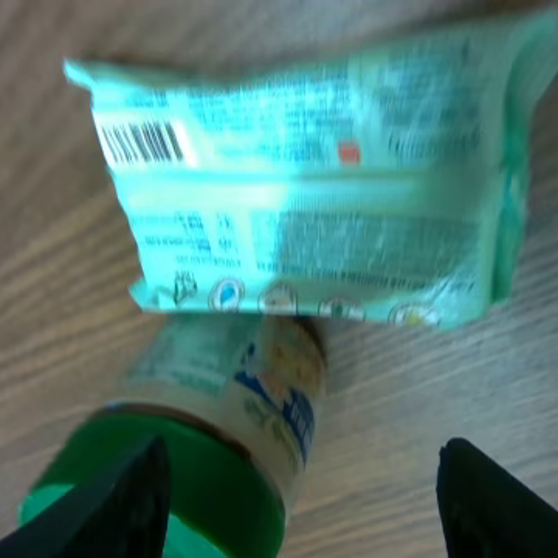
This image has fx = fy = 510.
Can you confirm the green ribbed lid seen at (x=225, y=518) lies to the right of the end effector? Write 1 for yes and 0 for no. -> 0
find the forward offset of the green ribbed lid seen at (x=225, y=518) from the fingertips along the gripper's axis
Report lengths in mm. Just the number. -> 9
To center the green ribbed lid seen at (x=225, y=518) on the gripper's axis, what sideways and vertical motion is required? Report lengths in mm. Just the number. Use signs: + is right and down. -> [-19, 27]
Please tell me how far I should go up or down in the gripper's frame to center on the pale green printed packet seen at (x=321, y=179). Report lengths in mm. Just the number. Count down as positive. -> -41
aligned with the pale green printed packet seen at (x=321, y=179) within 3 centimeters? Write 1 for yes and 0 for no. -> 0
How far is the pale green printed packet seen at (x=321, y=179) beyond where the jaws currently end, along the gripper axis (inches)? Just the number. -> 2
